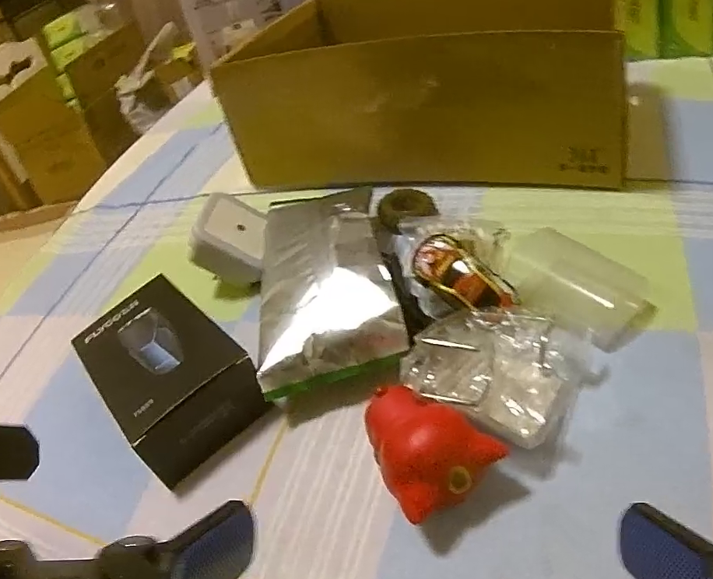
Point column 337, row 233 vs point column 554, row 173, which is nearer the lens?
Point column 337, row 233

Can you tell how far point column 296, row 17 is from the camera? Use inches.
Approximately 22.9in

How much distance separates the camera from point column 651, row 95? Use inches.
Approximately 21.0in

